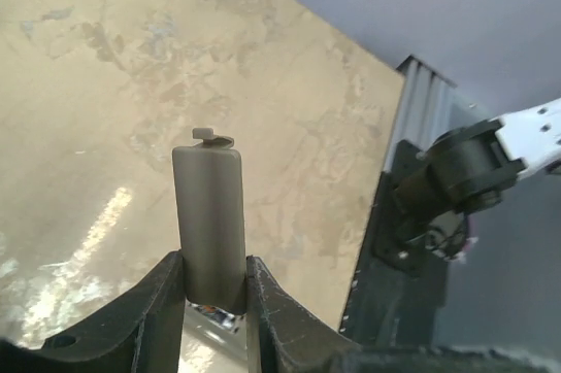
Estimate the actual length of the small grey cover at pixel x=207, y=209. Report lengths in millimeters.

58

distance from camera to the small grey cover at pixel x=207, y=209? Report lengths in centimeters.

12.3

